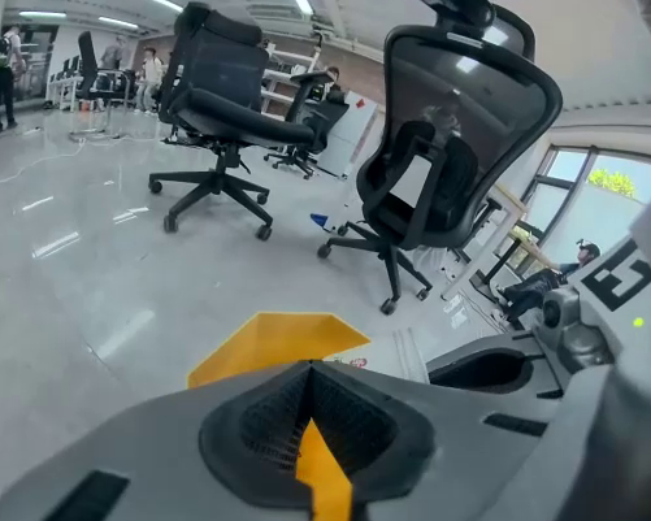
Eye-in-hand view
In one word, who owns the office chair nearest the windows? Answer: Unknown
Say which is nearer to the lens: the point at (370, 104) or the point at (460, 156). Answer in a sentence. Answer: That's the point at (460, 156).
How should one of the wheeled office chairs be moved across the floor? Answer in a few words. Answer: Roll it slowly on its wheels.
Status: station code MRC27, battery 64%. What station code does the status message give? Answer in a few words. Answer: MRC27
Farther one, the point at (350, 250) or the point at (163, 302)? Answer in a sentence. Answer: The point at (350, 250) is further away.
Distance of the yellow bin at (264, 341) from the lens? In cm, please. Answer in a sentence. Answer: The camera is 21.6 cm from the yellow bin at (264, 341).
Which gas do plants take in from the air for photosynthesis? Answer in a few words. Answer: Carbon dioxide
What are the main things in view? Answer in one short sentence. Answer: Office chairs, a yellow object, a gripper, desks, windows and a few people are in view.
